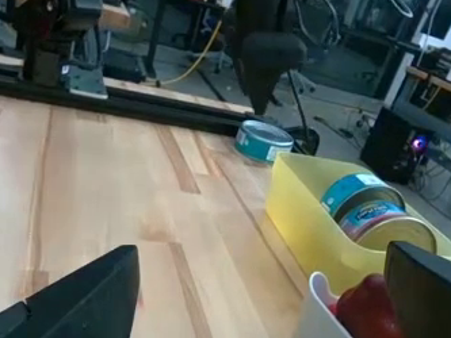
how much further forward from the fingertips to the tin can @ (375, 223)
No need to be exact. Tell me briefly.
25 centimeters more.
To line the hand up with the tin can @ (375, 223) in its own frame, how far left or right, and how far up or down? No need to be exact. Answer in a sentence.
Go 11 centimeters right and 10 centimeters down.
